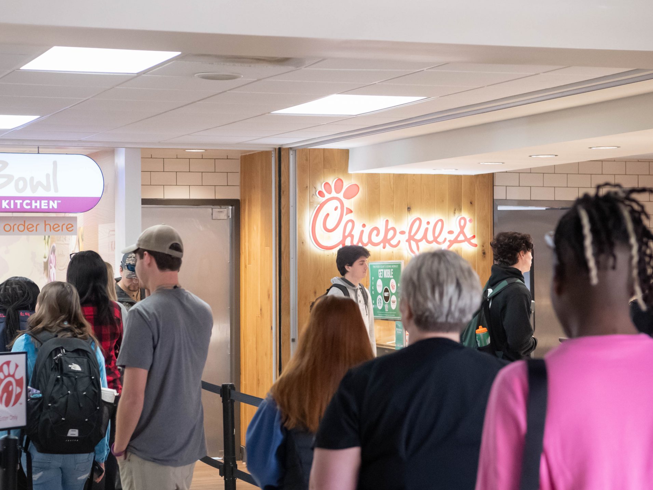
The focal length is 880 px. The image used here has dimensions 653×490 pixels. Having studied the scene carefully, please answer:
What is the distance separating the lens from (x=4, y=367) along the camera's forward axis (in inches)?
132

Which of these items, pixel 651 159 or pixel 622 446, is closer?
pixel 622 446

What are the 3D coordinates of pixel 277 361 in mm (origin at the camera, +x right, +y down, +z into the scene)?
(-447, 1068, 8066)

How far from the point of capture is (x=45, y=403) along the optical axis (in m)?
3.59

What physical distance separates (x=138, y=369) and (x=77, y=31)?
4.15 ft

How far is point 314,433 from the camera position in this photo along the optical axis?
2.41 metres

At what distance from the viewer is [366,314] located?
6.75m

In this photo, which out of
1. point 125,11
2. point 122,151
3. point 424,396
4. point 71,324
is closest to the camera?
point 424,396

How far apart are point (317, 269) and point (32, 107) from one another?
3187 mm

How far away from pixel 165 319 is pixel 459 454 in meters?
1.84

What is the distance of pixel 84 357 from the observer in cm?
370

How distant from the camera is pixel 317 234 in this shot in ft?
26.0

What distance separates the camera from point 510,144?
20.1ft

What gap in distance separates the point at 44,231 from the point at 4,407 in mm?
4243

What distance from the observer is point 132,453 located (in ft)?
11.3

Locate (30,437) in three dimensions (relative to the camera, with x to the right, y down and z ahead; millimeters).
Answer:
(-1224, 795, 3618)

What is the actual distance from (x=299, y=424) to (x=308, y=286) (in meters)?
5.50

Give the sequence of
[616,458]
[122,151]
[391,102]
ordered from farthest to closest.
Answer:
[122,151] → [391,102] → [616,458]

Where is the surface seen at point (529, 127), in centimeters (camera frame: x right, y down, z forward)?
(136, -79, 592)

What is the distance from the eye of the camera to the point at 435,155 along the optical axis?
22.6 feet

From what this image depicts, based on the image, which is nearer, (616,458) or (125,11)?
(616,458)

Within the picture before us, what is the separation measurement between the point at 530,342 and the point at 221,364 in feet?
15.1

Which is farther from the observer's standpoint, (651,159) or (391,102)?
(651,159)
